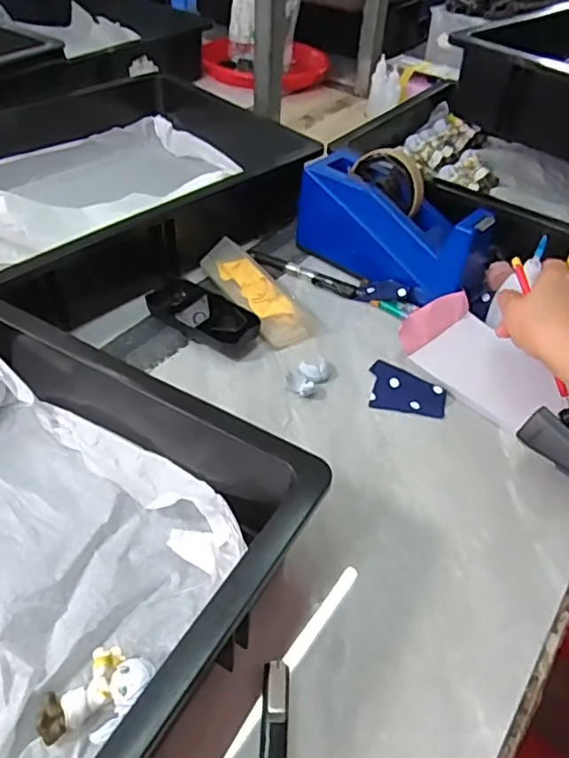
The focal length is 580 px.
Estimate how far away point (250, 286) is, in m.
0.571
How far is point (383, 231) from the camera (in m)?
0.561
